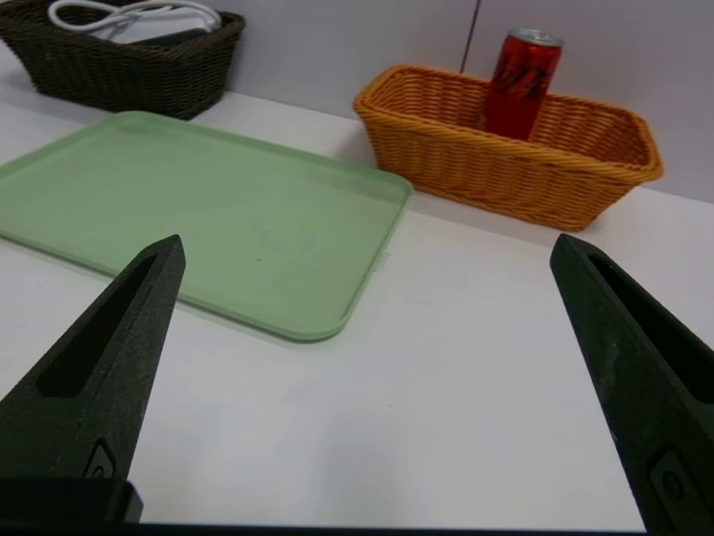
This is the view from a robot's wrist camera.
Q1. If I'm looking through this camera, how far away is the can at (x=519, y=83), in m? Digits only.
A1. 0.48

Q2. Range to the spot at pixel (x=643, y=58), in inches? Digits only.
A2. 22

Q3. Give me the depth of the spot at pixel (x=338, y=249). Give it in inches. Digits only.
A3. 17

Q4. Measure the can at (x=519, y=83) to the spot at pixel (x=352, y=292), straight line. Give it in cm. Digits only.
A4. 27

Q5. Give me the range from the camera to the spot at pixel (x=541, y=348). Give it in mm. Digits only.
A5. 365

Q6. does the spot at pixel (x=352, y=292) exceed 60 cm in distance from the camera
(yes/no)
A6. No.

